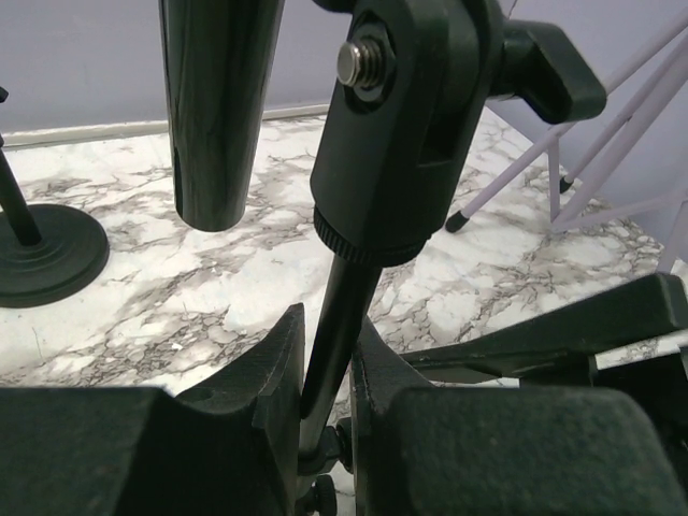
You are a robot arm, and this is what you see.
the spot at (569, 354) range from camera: 16cm
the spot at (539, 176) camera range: 65cm
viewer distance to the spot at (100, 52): 47cm
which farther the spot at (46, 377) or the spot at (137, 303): The spot at (137, 303)
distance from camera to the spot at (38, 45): 44cm
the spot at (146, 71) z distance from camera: 51cm
